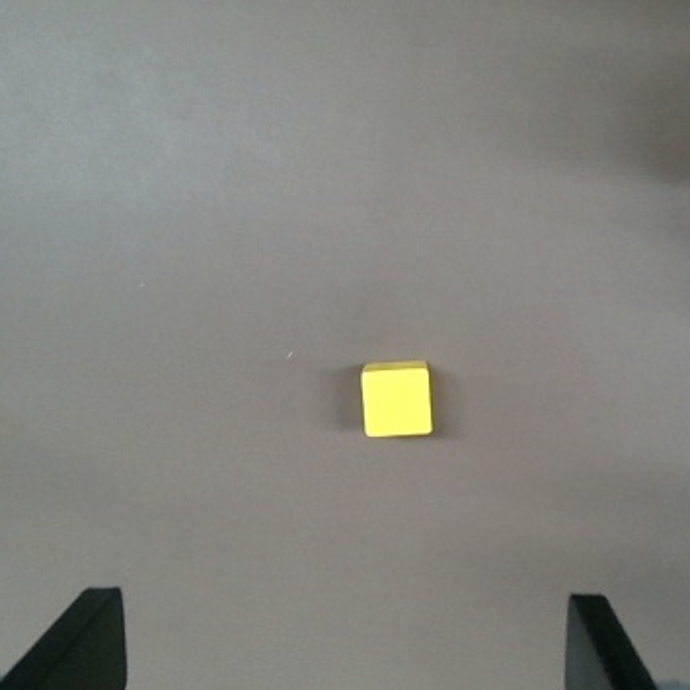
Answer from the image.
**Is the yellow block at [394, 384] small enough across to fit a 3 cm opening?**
No.

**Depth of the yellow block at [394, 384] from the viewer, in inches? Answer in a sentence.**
From the lens, the yellow block at [394, 384] is about 22.0 in away.

